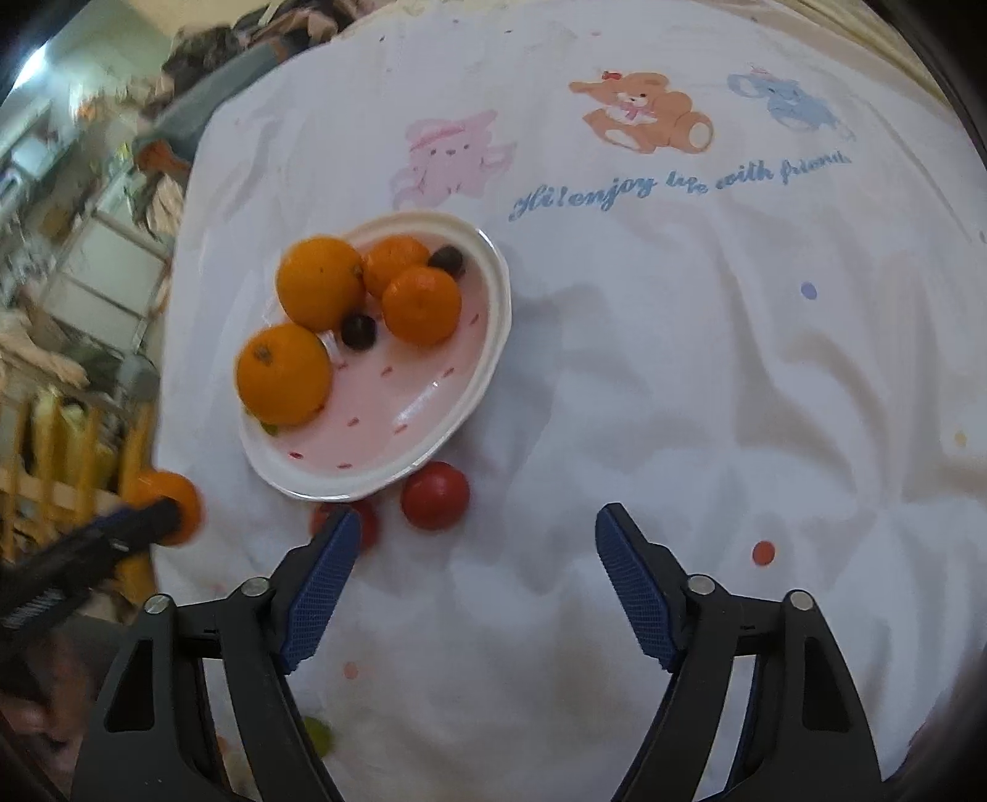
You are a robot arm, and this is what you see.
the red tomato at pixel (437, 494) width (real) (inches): 1.3
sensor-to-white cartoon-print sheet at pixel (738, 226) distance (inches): 6.3
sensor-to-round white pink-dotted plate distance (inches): 8.4
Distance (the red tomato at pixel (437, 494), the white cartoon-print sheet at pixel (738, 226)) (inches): 8.6
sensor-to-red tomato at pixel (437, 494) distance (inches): 6.4
